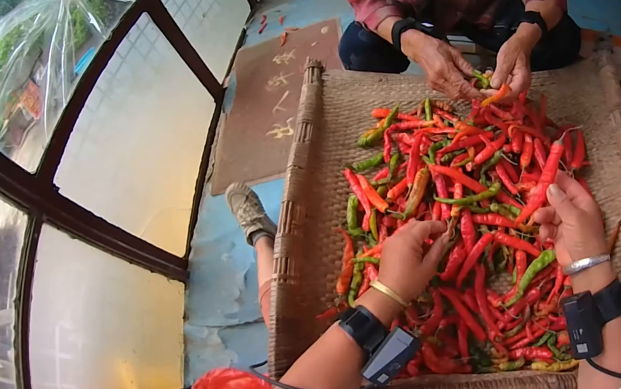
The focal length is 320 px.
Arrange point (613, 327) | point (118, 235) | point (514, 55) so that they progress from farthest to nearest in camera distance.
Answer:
point (118, 235) → point (514, 55) → point (613, 327)

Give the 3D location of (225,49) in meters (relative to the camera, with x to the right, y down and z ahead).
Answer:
(-0.473, -0.740, 1.524)

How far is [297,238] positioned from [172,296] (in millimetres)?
698

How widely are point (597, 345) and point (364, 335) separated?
25.4cm

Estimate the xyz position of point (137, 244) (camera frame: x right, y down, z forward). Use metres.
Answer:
(-0.526, 0.135, 0.855)

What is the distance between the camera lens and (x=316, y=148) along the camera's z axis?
0.577m

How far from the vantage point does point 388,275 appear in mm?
362

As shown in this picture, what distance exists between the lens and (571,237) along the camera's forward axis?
0.246 m

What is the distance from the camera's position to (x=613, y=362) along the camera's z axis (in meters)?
0.177

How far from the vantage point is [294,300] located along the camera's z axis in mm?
437

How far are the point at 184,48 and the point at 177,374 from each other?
1175 millimetres

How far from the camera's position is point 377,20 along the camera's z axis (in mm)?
548

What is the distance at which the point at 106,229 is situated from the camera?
0.761m

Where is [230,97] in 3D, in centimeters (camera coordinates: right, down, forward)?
(-37.2, -42.8, 138.0)

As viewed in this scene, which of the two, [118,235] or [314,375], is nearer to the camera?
[314,375]

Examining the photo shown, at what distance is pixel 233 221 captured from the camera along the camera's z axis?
1066mm

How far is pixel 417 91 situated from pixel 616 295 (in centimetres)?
50.9

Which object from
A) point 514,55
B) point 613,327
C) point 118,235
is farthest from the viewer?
point 118,235

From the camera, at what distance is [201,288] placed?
0.985m

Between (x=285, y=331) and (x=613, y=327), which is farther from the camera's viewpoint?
(x=285, y=331)

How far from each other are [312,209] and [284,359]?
0.238 m

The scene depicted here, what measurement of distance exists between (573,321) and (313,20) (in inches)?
64.47
